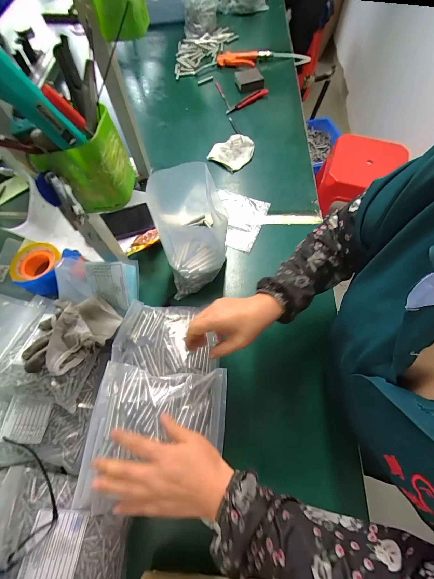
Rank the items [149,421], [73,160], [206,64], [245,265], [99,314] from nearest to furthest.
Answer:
[73,160] → [149,421] → [99,314] → [245,265] → [206,64]

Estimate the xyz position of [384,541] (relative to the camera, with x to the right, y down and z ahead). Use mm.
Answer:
(160, 240, 229)

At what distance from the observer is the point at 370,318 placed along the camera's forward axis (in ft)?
0.766

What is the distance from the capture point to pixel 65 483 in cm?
37.6

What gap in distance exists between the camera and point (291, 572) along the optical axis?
0.208 metres

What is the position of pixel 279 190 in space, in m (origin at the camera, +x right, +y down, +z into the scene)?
(0.162, -0.256, 0.623)

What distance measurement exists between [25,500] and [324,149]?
2.099 meters

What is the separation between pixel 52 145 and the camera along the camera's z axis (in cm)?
22.3

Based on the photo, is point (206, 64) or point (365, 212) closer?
point (365, 212)

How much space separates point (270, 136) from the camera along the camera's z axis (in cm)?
69.5

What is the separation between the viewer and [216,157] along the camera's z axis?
2.203 ft

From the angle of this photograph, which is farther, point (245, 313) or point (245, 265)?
point (245, 265)

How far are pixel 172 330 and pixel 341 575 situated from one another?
334 mm

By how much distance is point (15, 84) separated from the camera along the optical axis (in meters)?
0.186

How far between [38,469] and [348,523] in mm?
441

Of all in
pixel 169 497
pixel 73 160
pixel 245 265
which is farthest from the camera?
pixel 245 265

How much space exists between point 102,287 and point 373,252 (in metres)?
0.443

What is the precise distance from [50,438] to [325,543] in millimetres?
414

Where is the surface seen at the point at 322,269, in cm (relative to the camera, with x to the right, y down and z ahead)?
(14.3, -2.7, 32.5)

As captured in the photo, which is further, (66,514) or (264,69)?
(264,69)

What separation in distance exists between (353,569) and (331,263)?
0.298 metres

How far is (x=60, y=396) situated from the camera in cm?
39.4

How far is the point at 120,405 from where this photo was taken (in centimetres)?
35.4
